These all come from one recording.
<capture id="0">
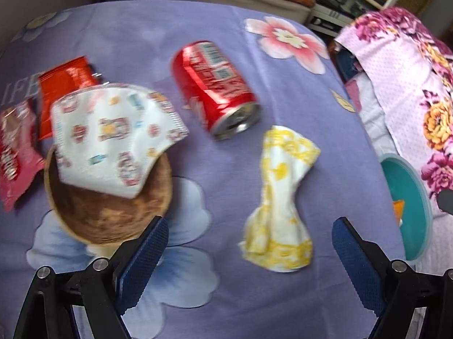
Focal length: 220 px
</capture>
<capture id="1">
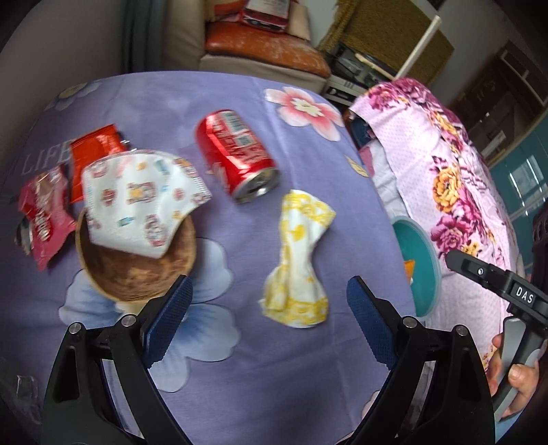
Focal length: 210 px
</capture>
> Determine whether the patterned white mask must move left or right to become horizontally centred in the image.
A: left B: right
B
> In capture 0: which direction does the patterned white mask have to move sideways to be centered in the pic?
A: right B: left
A
